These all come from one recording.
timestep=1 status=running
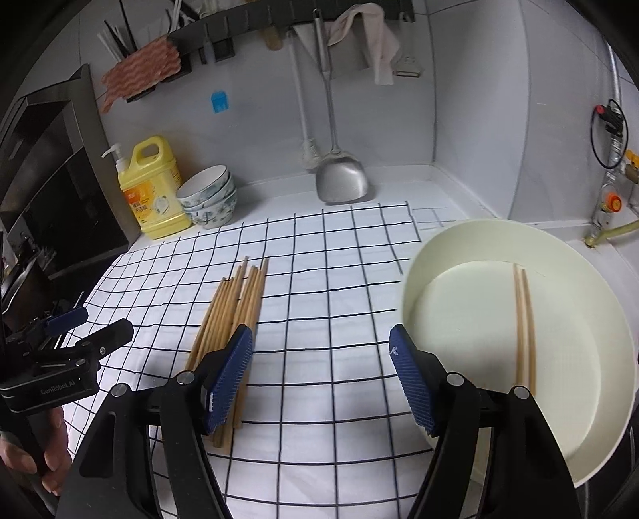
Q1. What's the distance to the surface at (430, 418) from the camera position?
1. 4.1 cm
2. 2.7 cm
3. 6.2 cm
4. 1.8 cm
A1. 3

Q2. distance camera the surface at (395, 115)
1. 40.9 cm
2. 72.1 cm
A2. 1

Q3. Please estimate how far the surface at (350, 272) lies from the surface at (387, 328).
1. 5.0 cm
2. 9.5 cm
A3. 2

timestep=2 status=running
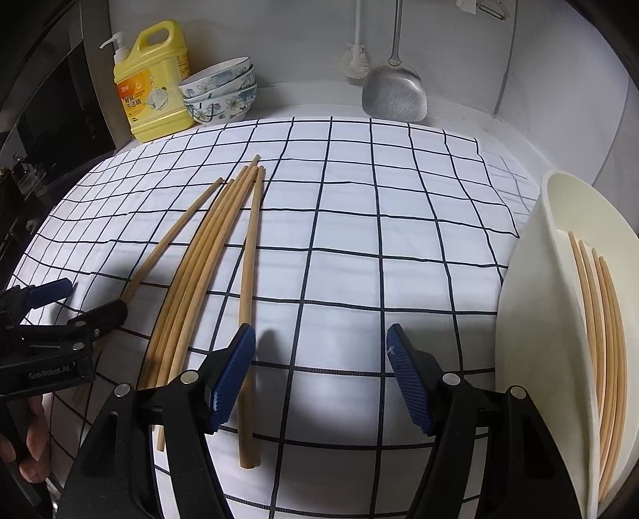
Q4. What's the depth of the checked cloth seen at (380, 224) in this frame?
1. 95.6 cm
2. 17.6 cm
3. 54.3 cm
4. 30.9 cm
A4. 2

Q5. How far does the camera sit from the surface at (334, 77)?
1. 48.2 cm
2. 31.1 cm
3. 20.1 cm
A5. 2

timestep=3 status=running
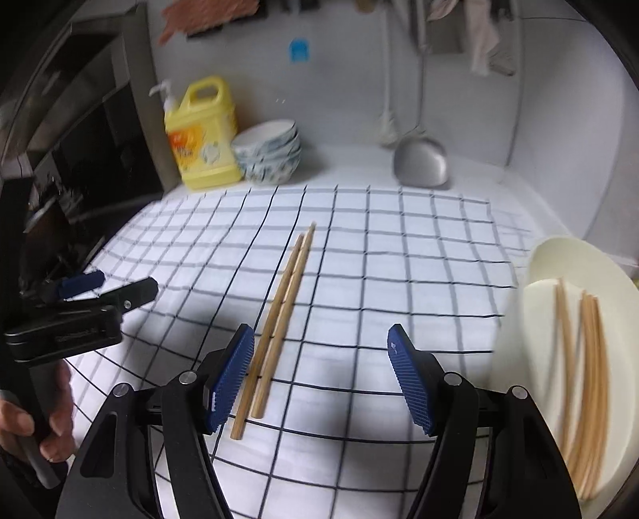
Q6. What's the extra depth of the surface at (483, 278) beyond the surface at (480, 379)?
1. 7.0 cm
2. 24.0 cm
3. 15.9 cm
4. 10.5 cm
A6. 1

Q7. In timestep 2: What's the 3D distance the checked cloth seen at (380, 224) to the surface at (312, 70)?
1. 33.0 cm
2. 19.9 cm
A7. 1

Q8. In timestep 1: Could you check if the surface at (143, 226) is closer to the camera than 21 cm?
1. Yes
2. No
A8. 2

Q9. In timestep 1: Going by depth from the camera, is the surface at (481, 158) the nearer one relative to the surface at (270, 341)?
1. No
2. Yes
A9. 1

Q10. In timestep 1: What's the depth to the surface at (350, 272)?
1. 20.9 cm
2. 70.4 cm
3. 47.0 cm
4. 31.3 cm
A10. 4

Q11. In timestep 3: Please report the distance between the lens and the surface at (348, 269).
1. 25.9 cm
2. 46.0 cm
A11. 1

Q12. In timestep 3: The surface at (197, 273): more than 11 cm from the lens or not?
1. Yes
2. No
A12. 1

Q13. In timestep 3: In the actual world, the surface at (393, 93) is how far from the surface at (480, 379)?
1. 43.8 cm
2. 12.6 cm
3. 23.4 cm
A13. 1

